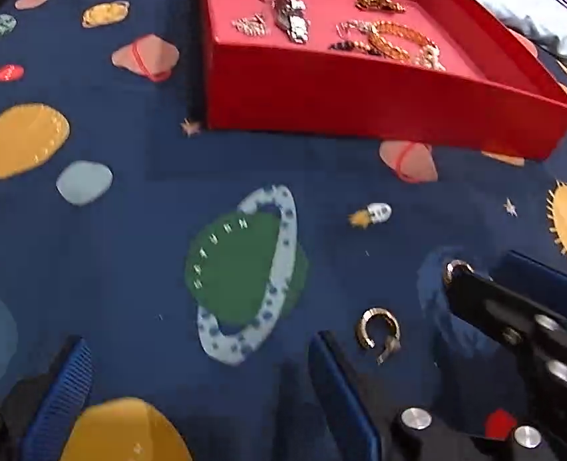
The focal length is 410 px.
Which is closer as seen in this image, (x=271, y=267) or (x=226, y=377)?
(x=226, y=377)

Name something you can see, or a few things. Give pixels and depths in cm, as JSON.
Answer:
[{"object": "red tray", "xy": [363, 103], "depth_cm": 19.2}]

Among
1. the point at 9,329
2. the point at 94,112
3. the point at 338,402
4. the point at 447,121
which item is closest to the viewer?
the point at 338,402

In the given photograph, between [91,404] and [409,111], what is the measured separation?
193 millimetres

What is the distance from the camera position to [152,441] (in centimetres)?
11.1

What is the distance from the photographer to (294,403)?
0.426ft

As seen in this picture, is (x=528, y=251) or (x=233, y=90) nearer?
(x=233, y=90)

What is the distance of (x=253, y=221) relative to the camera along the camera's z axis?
166 millimetres

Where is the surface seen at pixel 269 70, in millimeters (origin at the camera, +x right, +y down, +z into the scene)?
(-4, -69, 168)

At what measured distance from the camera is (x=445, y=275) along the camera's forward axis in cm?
17.6

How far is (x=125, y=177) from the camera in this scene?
0.546ft

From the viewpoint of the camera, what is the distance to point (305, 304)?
0.15m

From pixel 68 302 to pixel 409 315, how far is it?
13.2cm

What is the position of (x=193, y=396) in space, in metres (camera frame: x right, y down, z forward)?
(-0.027, 0.054, 0.123)

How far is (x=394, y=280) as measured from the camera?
167 millimetres

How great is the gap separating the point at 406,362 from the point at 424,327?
18 mm

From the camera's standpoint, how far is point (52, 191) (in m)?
0.15

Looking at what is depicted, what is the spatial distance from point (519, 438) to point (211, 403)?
0.09 m
